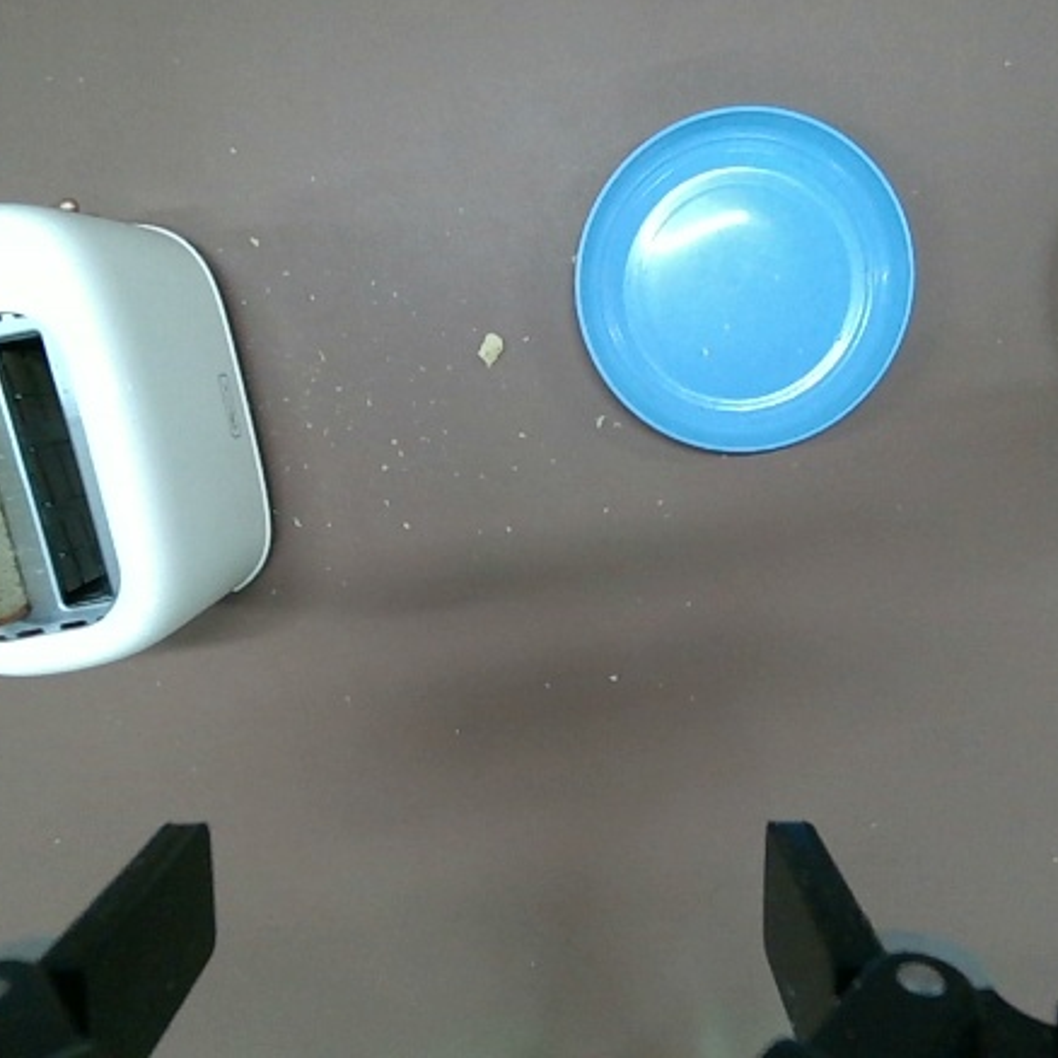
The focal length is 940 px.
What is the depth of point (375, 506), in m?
0.60
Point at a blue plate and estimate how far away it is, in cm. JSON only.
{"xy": [745, 262], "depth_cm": 56.3}
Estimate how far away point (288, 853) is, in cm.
64.2
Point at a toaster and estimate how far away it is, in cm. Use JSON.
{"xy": [78, 322], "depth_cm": 42.3}
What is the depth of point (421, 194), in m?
0.57
